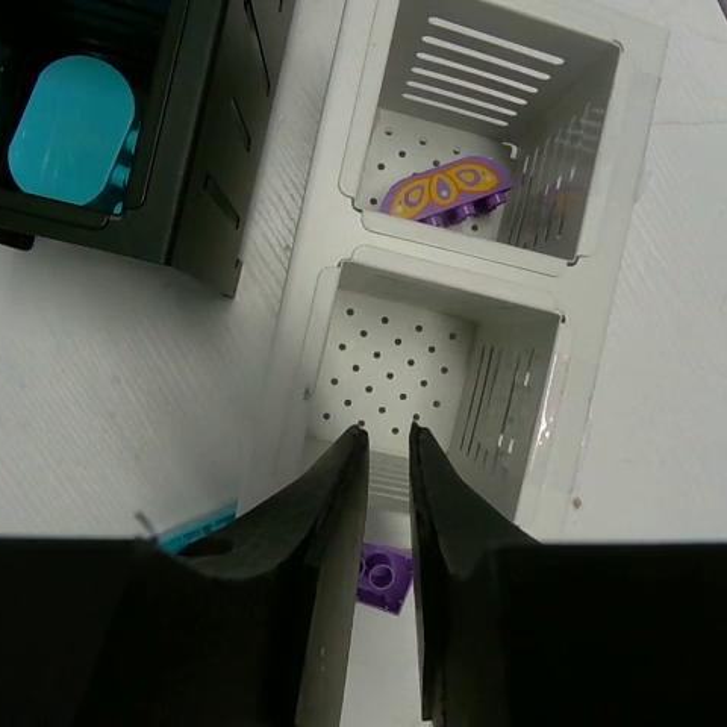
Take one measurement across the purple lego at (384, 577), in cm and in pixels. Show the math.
Actual size ~ 3.1 cm
Opposite edges: (378, 608), (390, 548)
Size in the image = sqrt((390 - 378)**2 + (608 - 548)**2) = 61 px
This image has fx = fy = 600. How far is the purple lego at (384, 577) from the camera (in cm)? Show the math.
Distance from the camera = focal length * actual size / size in the image = 600 * 3.1 / 61 = 30.5 cm
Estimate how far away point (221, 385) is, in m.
0.31
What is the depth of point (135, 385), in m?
0.30
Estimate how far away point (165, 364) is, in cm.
30.2
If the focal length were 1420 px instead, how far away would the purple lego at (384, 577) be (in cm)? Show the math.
Distance from the camera = focal length * actual size / size in the image = 1420 * 3.1 / 61 = 72.2 cm
